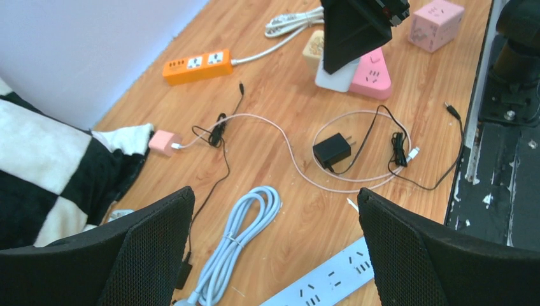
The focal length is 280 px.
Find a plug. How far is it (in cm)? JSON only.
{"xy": [332, 149], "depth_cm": 41.6}
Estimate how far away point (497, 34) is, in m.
0.494
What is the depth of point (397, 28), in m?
0.564
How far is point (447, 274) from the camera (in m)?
0.068
